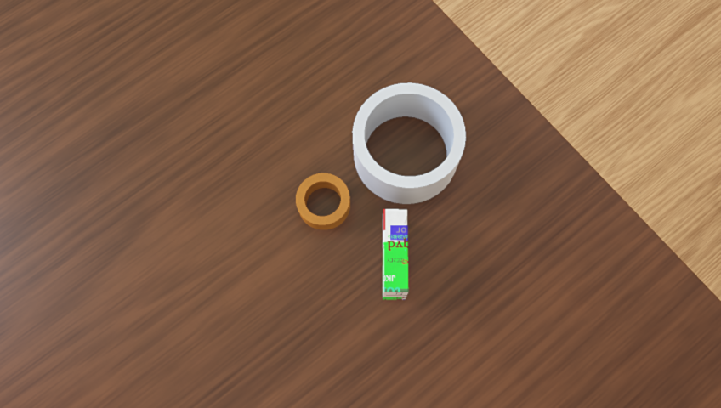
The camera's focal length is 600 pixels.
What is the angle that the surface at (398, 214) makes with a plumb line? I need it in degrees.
roughly 89 degrees

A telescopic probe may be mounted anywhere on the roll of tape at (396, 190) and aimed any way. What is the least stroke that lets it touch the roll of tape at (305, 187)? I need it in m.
roughly 0.017 m

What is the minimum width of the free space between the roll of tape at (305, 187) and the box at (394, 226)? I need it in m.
roughly 0.032 m

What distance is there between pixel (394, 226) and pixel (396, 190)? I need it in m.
roughly 0.036 m

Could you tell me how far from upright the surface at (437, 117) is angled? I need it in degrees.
roughly 0 degrees

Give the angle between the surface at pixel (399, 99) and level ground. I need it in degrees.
roughly 90 degrees

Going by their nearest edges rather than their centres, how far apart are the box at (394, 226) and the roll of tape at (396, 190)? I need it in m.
roughly 0.018 m

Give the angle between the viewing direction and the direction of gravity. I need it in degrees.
roughly 16 degrees

